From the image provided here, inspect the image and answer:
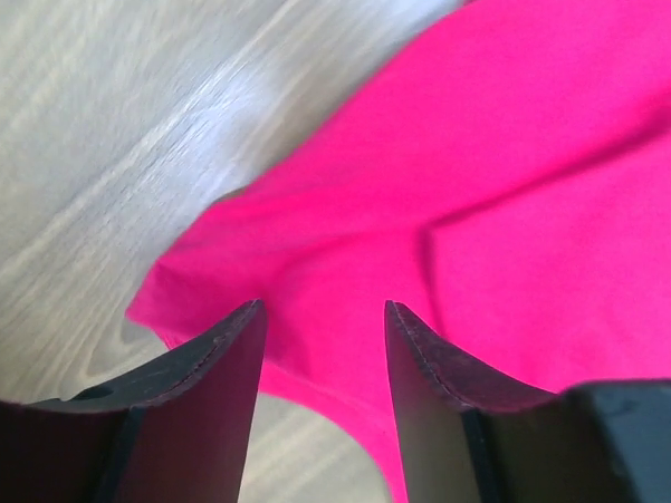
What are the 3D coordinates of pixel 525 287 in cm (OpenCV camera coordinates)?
(9.6, 1.8, 21.8)

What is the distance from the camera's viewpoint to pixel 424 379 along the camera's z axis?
0.269 ft

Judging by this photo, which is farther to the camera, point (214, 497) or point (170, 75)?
point (170, 75)

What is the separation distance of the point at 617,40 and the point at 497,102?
5.5 centimetres

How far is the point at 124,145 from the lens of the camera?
0.613 feet

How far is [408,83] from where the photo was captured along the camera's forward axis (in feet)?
0.601

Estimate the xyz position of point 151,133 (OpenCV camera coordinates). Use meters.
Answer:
(-0.078, -0.050, 0.186)

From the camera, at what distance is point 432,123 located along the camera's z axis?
189 mm

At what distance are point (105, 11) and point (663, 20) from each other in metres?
0.225

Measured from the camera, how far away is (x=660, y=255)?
21.7cm

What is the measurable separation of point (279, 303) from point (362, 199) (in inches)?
2.55

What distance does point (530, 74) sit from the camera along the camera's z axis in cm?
18.5

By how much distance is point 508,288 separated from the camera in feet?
0.715

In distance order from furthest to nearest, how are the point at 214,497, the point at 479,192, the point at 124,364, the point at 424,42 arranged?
the point at 124,364 > the point at 479,192 > the point at 424,42 > the point at 214,497

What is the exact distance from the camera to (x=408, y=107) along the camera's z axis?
187 mm

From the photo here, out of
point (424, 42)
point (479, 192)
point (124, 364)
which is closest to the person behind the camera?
point (424, 42)

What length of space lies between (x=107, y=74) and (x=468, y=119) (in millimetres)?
151

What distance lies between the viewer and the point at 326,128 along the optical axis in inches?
7.45

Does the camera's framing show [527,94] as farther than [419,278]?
No

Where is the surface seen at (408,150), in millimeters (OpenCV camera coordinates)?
(32, -45, 193)

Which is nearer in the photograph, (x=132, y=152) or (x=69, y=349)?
(x=132, y=152)

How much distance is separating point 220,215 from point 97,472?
15.2 cm

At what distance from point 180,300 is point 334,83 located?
121 millimetres
